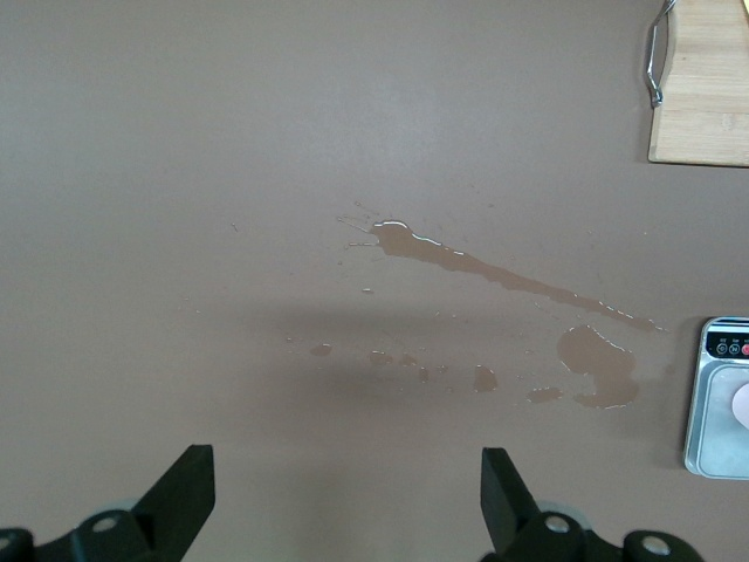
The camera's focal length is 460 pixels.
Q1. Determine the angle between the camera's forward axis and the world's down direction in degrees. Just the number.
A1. 9

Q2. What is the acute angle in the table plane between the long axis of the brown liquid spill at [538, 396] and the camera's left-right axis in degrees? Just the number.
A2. 9

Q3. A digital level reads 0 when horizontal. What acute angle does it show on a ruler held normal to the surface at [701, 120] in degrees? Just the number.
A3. 88

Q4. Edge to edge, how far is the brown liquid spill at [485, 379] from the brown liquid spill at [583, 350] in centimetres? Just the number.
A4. 8.2

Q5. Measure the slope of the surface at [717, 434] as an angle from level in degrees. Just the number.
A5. 2

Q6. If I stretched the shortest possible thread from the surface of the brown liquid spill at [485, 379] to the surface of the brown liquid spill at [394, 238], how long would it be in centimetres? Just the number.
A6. 10.1

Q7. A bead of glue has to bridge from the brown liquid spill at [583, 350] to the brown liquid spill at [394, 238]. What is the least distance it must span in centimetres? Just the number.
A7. 1.7

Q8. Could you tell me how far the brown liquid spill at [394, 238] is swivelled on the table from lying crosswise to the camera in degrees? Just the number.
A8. 18

